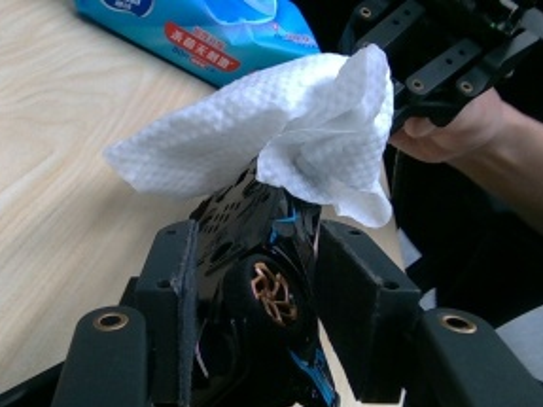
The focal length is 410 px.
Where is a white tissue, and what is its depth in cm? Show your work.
Location: (299, 116)
Endpoints: (141, 131), (387, 136)
Apparent size = sqrt((387 - 141)^2 + (136 - 131)^2) = 246 px
Physical size ≈ 8.2 cm
Distance = focal length * physical size / apparent size = 410 * 8.2 / 246 = 13.7 cm
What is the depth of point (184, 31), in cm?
29.0
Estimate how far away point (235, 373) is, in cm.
8.2
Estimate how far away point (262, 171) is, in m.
0.12
